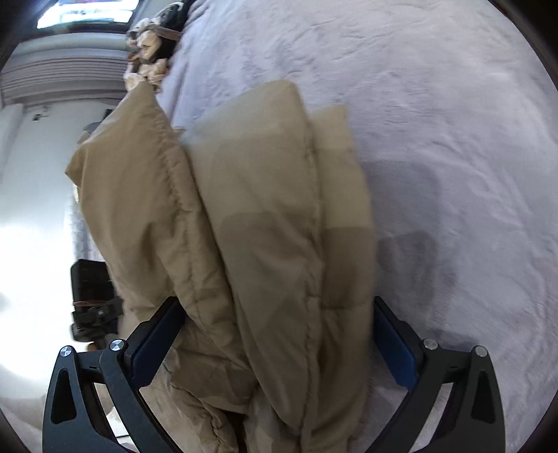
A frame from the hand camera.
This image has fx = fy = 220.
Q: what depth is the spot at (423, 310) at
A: It's about 8.2 cm away.
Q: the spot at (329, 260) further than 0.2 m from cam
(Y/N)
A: N
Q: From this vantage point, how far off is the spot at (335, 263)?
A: It's about 8.9 cm away.
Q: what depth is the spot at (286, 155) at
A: About 7.8 cm from the camera.
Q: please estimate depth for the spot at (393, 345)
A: It's 7.4 cm away.
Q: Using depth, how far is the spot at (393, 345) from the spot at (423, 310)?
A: Straight line: 2.4 cm.
